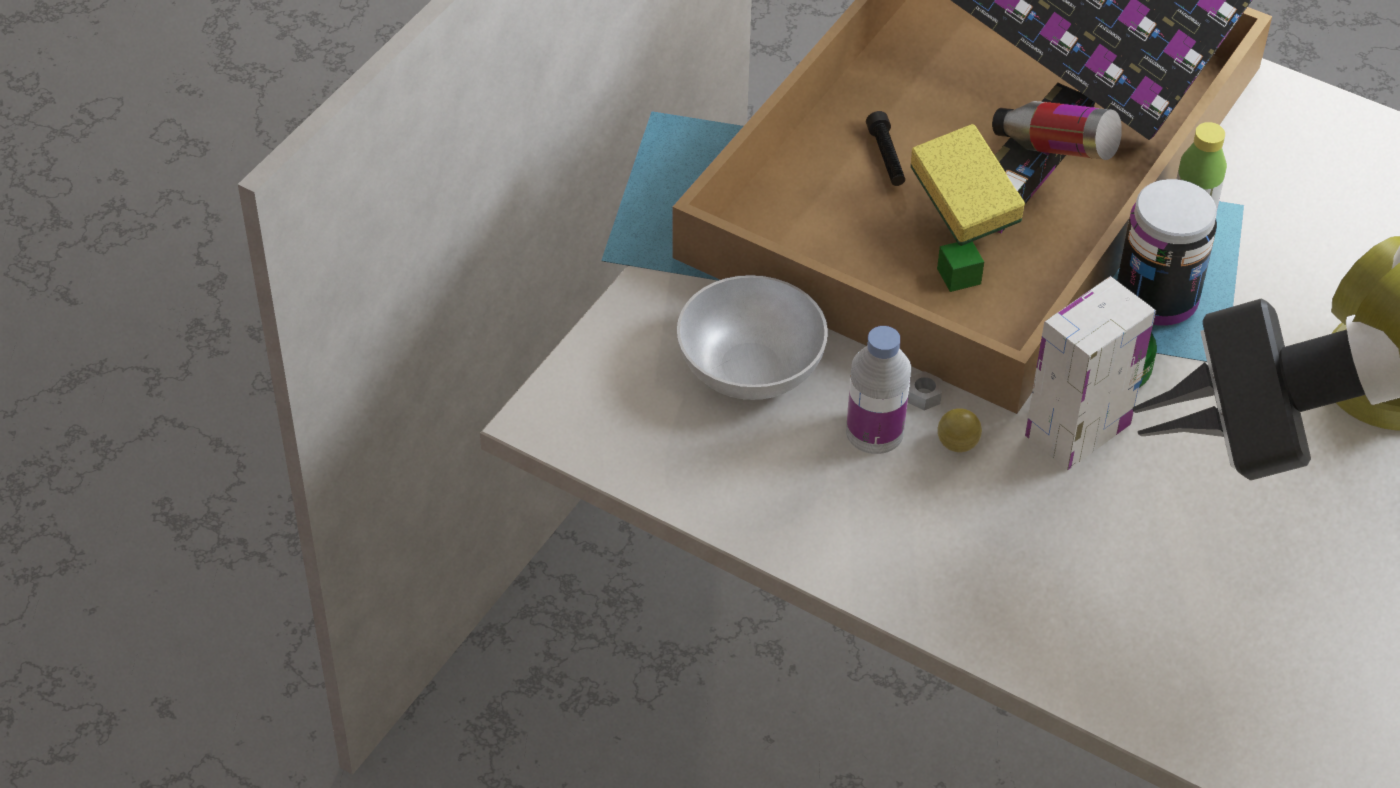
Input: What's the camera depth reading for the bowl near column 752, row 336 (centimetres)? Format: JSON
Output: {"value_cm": 256}
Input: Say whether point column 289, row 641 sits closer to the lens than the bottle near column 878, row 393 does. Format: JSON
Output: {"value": false}
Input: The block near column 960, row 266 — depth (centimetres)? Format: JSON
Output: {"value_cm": 258}
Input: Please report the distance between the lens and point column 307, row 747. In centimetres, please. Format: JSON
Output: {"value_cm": 319}
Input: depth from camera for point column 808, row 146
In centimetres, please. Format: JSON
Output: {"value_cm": 275}
